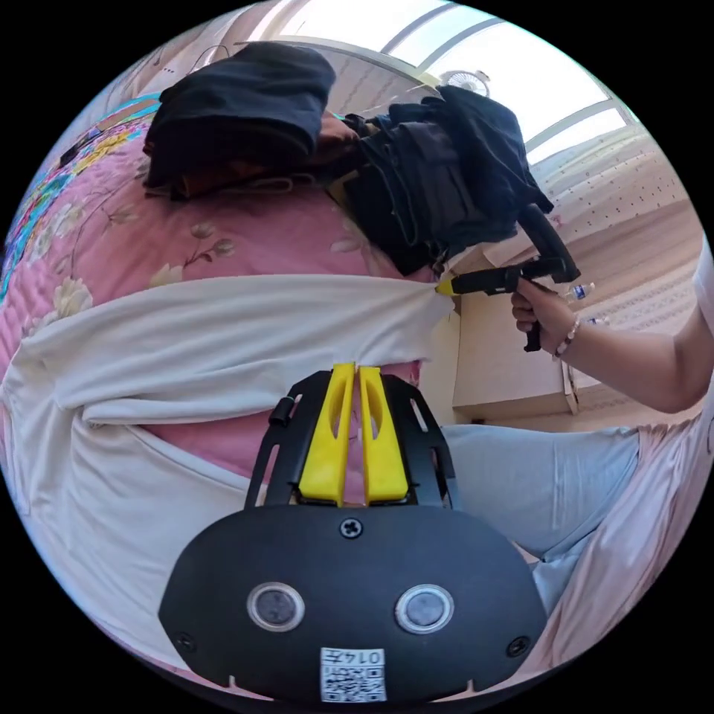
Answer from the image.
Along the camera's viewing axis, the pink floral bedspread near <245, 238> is 9 inches out.
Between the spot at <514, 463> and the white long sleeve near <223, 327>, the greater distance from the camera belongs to the spot at <514, 463>.
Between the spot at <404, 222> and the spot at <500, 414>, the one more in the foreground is the spot at <404, 222>.
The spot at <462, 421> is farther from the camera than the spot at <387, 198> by 43 inches.
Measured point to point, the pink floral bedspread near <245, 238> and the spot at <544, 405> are 55 inches apart.
